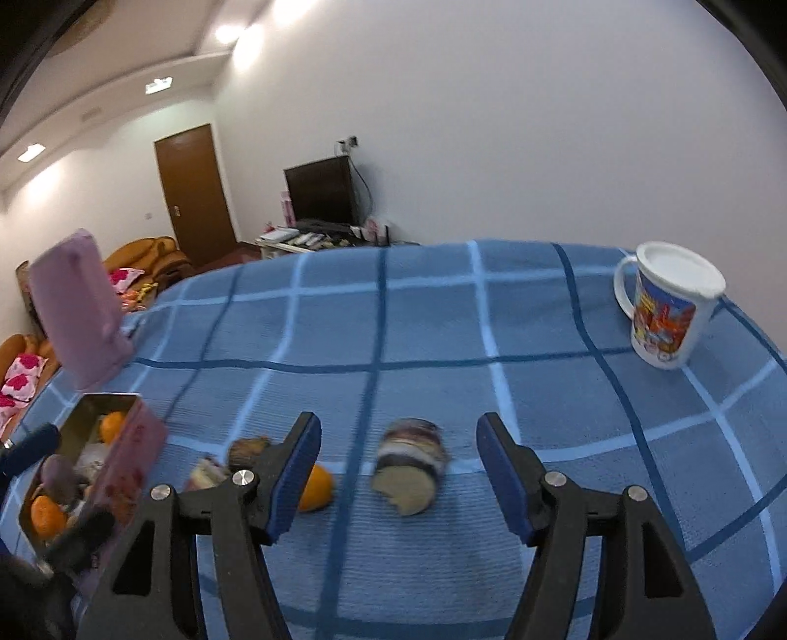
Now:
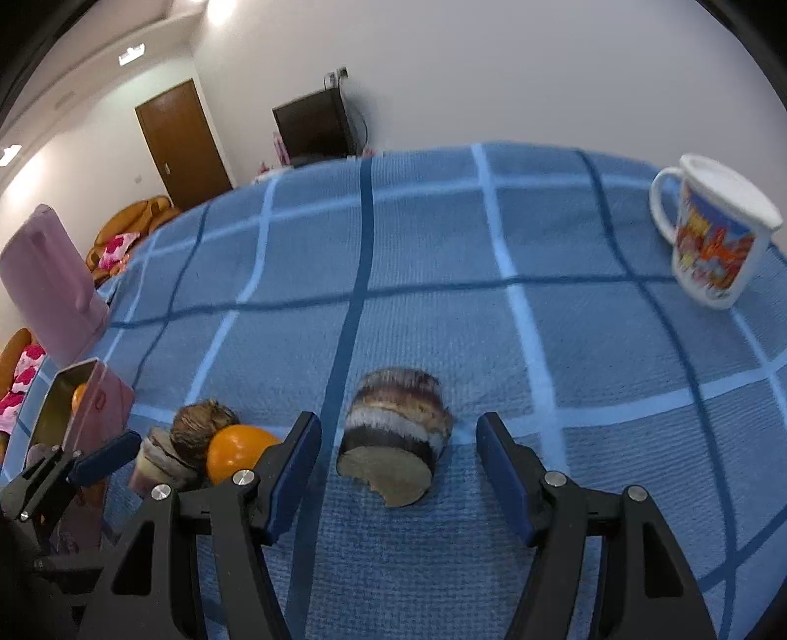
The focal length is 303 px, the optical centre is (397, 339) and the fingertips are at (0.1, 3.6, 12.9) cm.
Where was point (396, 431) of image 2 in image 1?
[412, 456]
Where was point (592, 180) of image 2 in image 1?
[566, 272]
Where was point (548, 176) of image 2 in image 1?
[529, 271]
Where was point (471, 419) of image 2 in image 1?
[461, 457]
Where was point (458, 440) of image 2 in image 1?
[451, 471]
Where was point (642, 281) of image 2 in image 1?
[601, 354]
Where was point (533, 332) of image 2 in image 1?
[508, 398]
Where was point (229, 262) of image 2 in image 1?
[261, 324]
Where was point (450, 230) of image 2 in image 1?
[449, 316]
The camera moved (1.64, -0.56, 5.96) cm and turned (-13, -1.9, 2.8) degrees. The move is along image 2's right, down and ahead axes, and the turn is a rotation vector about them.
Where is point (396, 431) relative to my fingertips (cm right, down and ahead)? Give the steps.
Same point in image 1: (412, 456)
Lens distortion: too large to triangulate
Depth ≈ 10.0 cm
Right of the camera = (x - centre x) * depth / focal length = (396 - 397) * 10.0 / 303 = 0.0 cm
Down from the camera = (y - centre y) * depth / focal length = (431 - 339) * 10.0 / 303 = 3.0 cm
Offset = (right, down, depth) - fingertips = (0.0, 3.0, 10.0) - (0.1, 3.6, 12.9) = (-0.1, -0.6, -2.9) cm
Between the fingers? maybe
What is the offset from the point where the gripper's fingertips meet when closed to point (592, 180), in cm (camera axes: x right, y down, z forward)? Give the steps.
Same point in image 1: (566, 272)
Lens distortion: too large to triangulate
Depth ≈ 20.0 cm
Right of the camera ≈ 17.4 cm
Down from the camera ≈ -14.1 cm
Offset = (right, down, depth) - fingertips = (17.4, -14.1, 20.0) - (0.1, 3.6, 12.9) = (17.3, -17.7, 7.1) cm
Between the fingers? no
